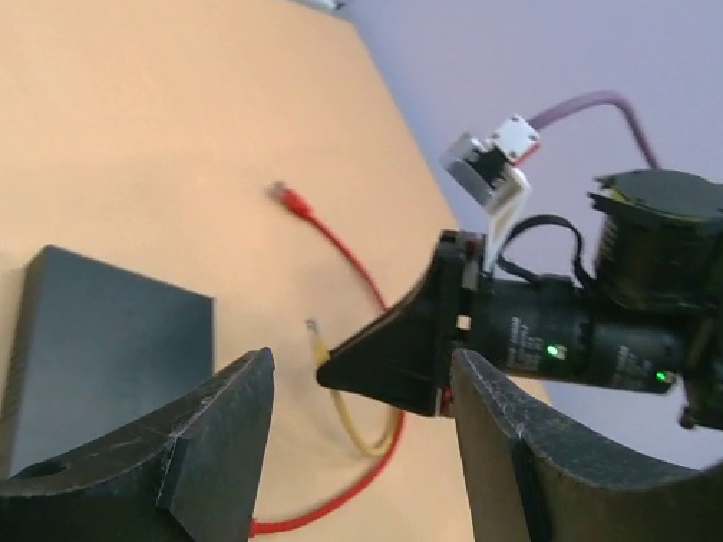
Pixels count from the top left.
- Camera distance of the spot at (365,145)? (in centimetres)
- 66.1 centimetres from the camera.
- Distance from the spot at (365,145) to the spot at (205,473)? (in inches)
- 23.4 inches
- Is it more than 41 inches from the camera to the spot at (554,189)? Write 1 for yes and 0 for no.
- 0
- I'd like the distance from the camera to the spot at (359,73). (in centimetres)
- Somewhere near 74.2 centimetres.
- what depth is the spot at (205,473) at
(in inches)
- About 3.7 inches.
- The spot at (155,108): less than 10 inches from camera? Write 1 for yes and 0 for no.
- 0
